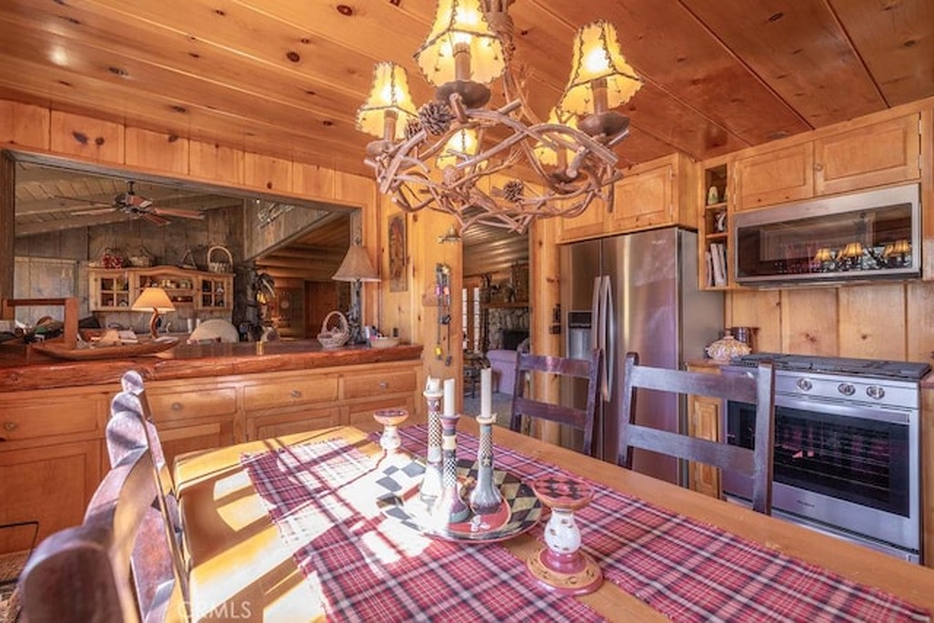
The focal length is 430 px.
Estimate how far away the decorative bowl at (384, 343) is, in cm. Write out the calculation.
Endpoints: (369, 343), (399, 343)
Physical span ≈ 19.9 cm
Span in pixels = 399 − 369 = 30 px
Distance = focal length × physical span / span in pixels = 430 × 19.9 / 30 = 285.2 cm
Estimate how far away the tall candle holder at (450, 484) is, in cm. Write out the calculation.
Endpoints: (443, 414), (457, 523)
Physical span ≈ 24.6 cm
Span in pixels = √((457 − 443)² + (523 − 414)²) = 110 px
Distance = focal length × physical span / span in pixels = 430 × 24.6 / 110 = 96.2 cm
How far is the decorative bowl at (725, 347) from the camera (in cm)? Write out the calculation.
Endpoints: (714, 362), (740, 340)
Physical span ≈ 21.1 cm
Span in pixels = √((740 − 714)² + (362 − 340)²) = 34 px
Distance = focal length × physical span / span in pixels = 430 × 21.1 / 34 = 266.9 cm
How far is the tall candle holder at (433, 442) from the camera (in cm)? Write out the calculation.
Endpoints: (434, 377), (429, 506)
Physical span ≈ 32.3 cm
Span in pixels = √((434 − 429)² + (506 − 377)²) = 129 px
Distance = focal length × physical span / span in pixels = 430 × 32.3 / 129 = 107.7 cm
